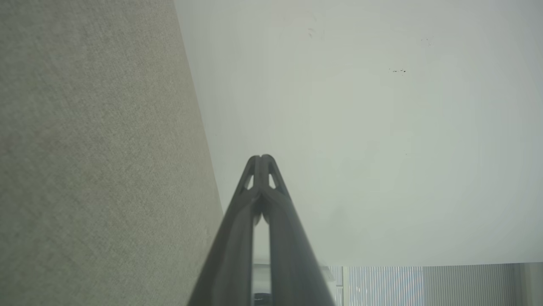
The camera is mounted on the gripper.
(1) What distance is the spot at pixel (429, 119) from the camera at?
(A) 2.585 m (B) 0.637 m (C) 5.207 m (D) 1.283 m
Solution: B
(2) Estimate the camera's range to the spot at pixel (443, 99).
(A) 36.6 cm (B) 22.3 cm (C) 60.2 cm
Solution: C
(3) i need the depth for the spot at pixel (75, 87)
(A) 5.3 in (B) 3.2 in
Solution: A
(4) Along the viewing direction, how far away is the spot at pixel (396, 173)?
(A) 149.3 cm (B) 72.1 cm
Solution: B
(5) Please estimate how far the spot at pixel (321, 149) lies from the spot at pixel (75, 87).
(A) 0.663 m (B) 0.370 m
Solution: A
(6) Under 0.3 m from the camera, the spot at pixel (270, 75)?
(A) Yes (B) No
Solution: B
